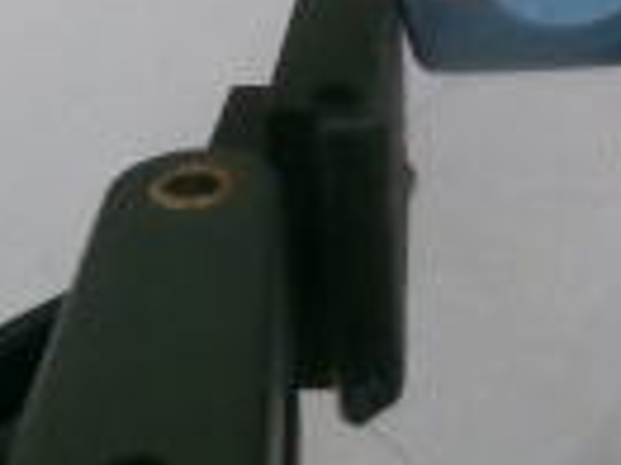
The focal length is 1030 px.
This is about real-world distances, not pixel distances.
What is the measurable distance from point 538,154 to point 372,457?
0.063 meters

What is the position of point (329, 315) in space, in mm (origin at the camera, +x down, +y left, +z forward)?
(7, -2, 86)

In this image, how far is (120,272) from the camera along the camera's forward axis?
7.1 cm

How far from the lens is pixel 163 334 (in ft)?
0.213

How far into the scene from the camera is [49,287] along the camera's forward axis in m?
0.195

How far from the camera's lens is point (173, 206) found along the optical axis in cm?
7.7

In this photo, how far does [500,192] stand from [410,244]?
19 mm

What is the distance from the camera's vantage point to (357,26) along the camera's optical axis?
9.3cm

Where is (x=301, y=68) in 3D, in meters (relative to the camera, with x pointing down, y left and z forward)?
(-0.014, 0.001, 0.088)

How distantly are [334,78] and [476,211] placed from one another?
0.102 m

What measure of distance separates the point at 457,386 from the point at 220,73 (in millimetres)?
86

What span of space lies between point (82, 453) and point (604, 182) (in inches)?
5.54

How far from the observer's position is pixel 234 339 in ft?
0.211

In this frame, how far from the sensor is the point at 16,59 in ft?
0.753

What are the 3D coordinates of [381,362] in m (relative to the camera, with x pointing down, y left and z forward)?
(0.011, -0.006, 0.088)

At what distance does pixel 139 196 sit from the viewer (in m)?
0.078

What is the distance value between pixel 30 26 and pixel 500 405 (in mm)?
137

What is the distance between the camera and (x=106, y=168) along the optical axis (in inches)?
8.17
